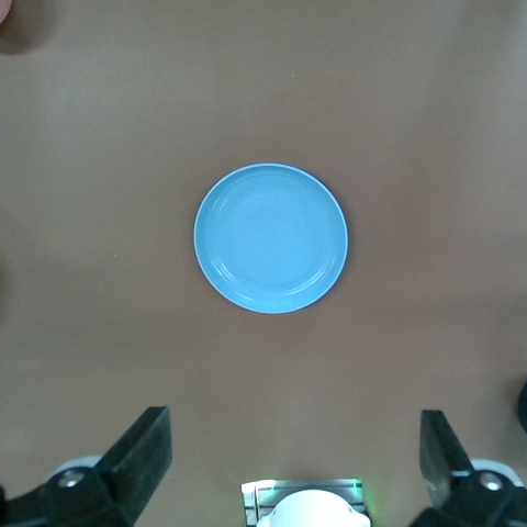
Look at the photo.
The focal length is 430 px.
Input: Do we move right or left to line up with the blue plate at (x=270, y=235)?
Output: left
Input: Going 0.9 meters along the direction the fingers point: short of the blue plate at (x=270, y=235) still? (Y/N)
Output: N.
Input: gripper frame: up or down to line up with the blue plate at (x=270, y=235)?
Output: Up.
